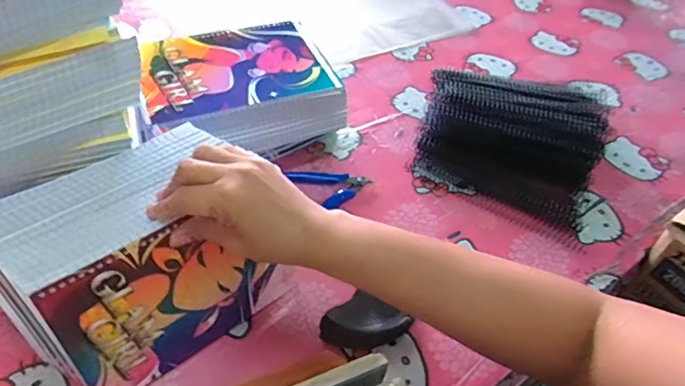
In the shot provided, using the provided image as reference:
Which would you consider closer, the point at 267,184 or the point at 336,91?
the point at 267,184

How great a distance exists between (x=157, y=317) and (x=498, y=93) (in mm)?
500

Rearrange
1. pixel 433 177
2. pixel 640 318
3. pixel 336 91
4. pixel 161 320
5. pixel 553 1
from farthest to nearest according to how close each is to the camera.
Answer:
pixel 553 1
pixel 433 177
pixel 336 91
pixel 161 320
pixel 640 318

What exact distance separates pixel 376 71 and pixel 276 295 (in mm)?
424

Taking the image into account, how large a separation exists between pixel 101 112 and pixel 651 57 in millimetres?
849

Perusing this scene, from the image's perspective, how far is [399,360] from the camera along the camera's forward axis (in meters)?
0.468

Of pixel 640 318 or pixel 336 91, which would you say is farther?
pixel 336 91

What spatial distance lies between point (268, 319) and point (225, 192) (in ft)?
0.626

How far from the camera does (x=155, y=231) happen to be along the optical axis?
1.218ft

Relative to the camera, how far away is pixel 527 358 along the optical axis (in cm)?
35.7

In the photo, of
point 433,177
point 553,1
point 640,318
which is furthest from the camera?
point 553,1

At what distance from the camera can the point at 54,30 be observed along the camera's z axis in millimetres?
375

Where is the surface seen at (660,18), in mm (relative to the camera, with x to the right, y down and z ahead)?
(627, -344, 1000)

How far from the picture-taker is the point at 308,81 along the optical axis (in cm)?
56.5

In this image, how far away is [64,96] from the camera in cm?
39.2

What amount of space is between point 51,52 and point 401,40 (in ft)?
2.043

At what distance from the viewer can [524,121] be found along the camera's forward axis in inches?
25.15

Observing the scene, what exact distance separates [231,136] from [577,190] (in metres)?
0.419

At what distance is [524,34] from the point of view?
2.935 ft

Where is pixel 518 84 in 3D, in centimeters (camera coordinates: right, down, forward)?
(24.5, -15.1, 70.6)

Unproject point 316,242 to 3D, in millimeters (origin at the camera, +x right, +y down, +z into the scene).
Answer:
(-19, 35, 361)

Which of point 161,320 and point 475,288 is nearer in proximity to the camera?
point 475,288

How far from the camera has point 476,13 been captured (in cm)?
93.6
